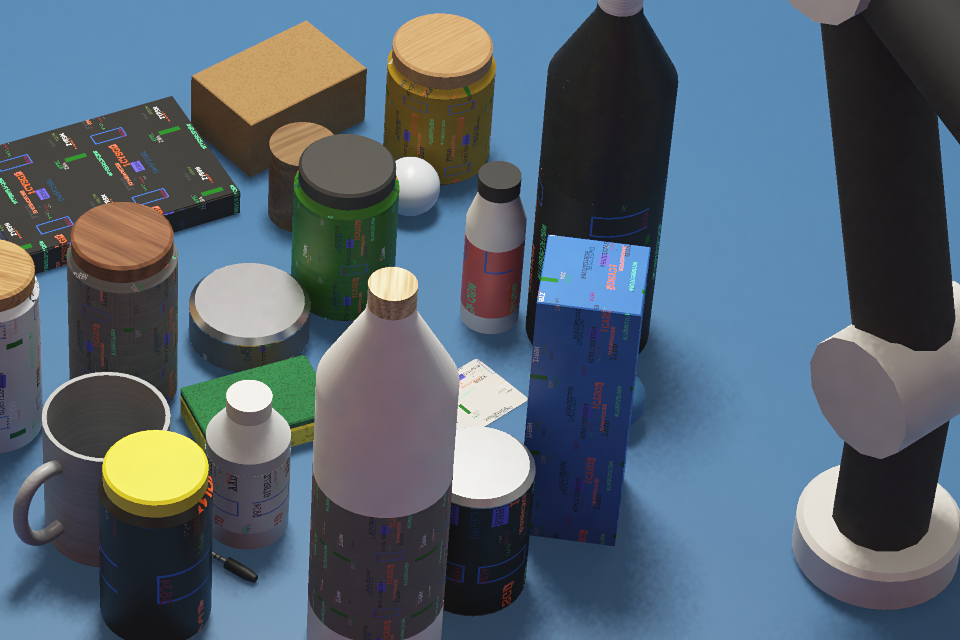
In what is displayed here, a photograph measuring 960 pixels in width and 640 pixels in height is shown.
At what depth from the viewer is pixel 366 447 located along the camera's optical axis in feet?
7.706

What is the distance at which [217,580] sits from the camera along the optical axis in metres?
2.553

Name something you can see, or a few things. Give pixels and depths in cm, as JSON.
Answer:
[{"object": "bottle", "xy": [249, 468], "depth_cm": 252.3}, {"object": "box", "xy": [583, 385], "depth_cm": 249.8}]

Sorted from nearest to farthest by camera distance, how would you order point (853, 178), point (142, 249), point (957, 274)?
point (853, 178) < point (142, 249) < point (957, 274)

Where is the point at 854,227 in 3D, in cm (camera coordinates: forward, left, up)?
(241.4, -23.4, 5.8)

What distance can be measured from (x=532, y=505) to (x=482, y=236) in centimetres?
24.8

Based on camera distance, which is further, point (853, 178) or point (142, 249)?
point (142, 249)

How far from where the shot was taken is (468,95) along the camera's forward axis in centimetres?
279.7

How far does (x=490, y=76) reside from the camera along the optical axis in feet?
9.224

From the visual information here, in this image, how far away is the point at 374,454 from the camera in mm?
2351

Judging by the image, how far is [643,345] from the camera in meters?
2.736

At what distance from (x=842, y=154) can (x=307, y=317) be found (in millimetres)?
472

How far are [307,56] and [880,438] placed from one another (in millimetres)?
625

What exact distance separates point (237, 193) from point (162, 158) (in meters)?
0.066

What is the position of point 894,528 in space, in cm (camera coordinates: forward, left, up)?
(254.4, -27.3, -13.7)

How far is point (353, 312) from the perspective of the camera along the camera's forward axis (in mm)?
2731

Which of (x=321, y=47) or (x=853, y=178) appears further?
(x=321, y=47)

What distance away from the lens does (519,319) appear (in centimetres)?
275.5
